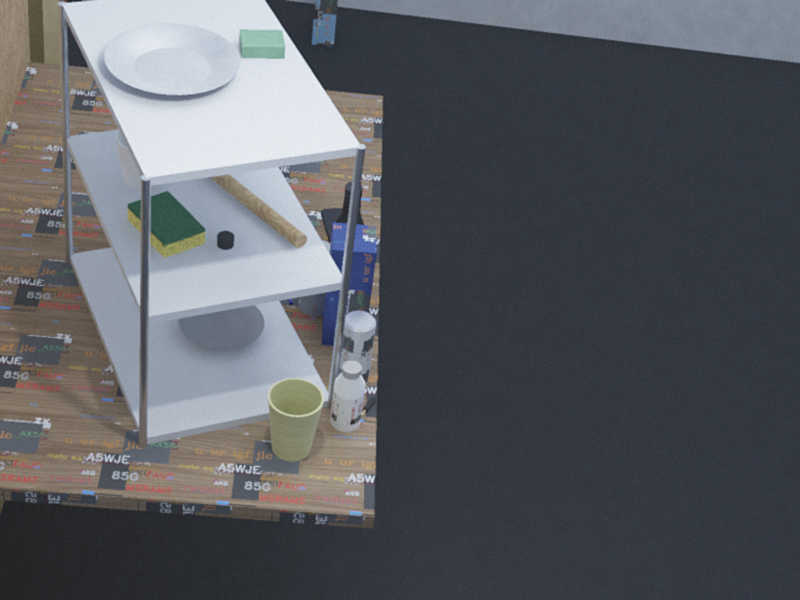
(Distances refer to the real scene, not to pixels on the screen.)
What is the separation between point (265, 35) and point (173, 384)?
1.913 feet

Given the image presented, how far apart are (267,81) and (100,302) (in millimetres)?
565

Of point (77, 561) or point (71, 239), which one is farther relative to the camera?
point (77, 561)

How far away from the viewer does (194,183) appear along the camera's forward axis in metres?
2.557

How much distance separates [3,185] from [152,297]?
73.8 centimetres

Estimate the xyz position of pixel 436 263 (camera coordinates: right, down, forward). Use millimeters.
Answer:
(98, -98, 4233)

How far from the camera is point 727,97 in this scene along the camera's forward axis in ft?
16.608

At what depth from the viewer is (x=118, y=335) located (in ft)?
8.624

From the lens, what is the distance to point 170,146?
86.49 inches

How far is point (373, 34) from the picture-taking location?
16.792 ft

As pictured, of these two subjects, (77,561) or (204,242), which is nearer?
(204,242)

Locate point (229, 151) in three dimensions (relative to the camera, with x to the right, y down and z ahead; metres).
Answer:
(-0.238, -0.208, 2.203)

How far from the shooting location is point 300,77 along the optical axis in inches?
93.37

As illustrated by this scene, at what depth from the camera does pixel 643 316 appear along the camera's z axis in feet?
13.640

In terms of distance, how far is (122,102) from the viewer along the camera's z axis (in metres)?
2.267

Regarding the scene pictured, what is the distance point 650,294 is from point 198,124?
2.219m

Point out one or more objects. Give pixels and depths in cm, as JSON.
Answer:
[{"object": "box", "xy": [262, 44], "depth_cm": 238.9}]

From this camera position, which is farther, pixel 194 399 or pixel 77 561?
pixel 77 561
